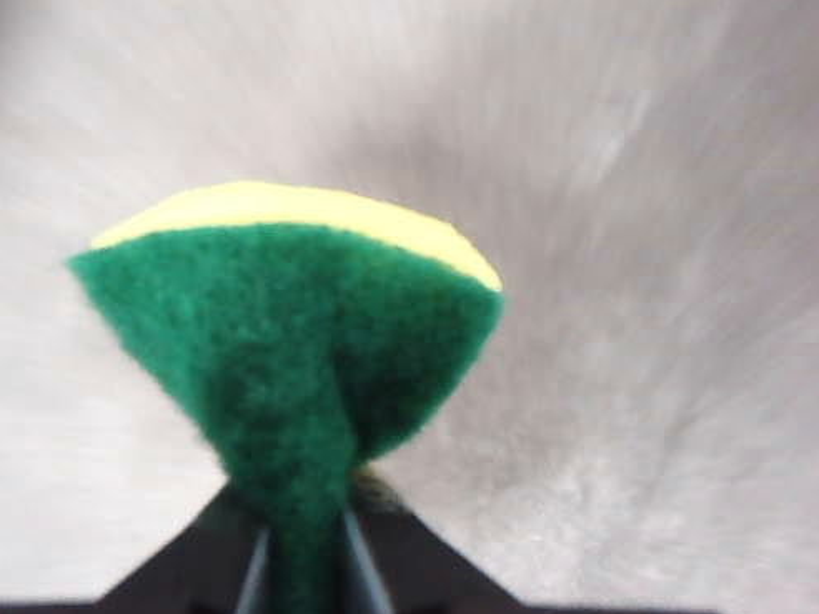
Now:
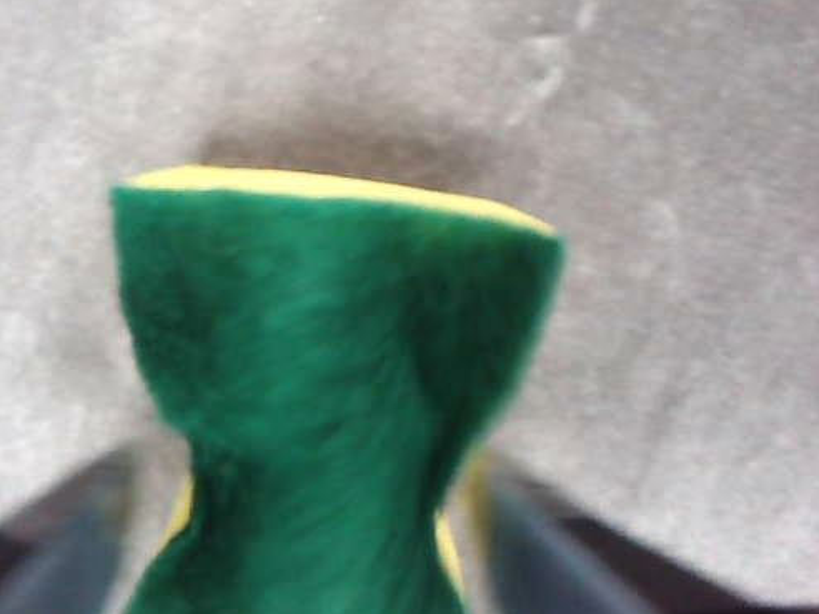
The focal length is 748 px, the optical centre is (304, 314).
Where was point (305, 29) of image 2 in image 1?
[449, 106]
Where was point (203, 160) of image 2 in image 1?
[360, 192]
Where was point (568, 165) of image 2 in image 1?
[636, 227]
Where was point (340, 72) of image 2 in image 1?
[471, 139]
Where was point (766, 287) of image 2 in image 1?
[783, 339]
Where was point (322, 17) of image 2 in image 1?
[462, 98]
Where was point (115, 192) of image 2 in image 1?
moved
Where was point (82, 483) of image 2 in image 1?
on the gripper
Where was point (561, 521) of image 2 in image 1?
on the gripper
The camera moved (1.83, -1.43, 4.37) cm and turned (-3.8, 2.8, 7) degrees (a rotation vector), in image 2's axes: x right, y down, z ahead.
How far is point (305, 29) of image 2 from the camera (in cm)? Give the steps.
In image 1: (449, 106)
Lens distortion: small
With the camera's turn undone = (449, 106) rotated by (3.8, -2.8, -7) degrees = (384, 39)
Parallax in x = 384 - 305 = 79 px
Pixels from centre = 384 - 304 = 80 px
Depth = (focal length * move right - pixels from centre * move ahead) / parallax = (748 * 1.83 - 80 * 4.37) / 79 = (1368.84 - 349.6) / 79 = 1019.24 / 79 = 12.9 cm
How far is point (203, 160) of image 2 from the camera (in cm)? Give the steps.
In image 1: (360, 192)
Lens distortion: small
With the camera's turn undone = (360, 192) rotated by (3.8, -2.8, -7) degrees = (305, 137)
Parallax in x = 305 - 203 = 102 px
Pixels from centre = 305 - 304 = 1 px
Depth = (focal length * move right - pixels from centre * move ahead) / parallax = (748 * 1.83 - 1 * 4.37) / 102 = (1368.84 - 4.37) / 102 = 1364.47 / 102 = 13.4 cm
